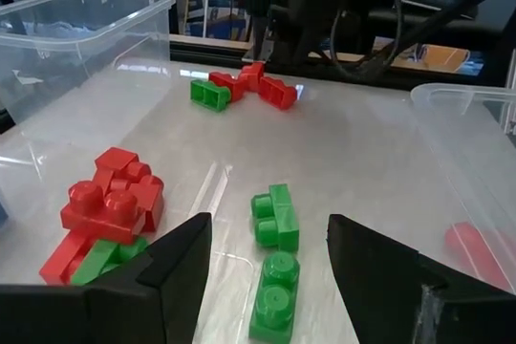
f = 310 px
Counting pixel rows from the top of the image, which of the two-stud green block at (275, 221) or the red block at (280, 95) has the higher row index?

the two-stud green block

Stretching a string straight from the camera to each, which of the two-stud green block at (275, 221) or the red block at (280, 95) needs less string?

the two-stud green block

